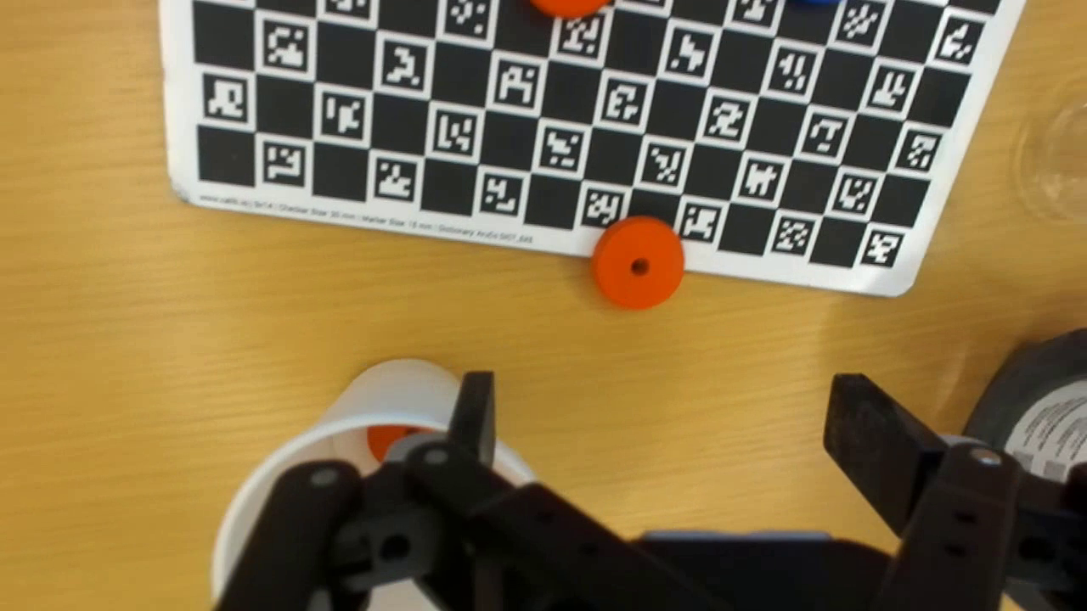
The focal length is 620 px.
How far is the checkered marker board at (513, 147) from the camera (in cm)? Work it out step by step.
Real size ≈ 30.2 cm
Edge pixels: (169, 147), (966, 147)
Apparent size = 966 − 169 = 797 px
Distance = focal length × real size ÷ apparent size = 620 × 30.2 ÷ 797 = 23.5 cm
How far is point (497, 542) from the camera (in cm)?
8.9
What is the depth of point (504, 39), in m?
0.22
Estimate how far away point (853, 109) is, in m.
0.24
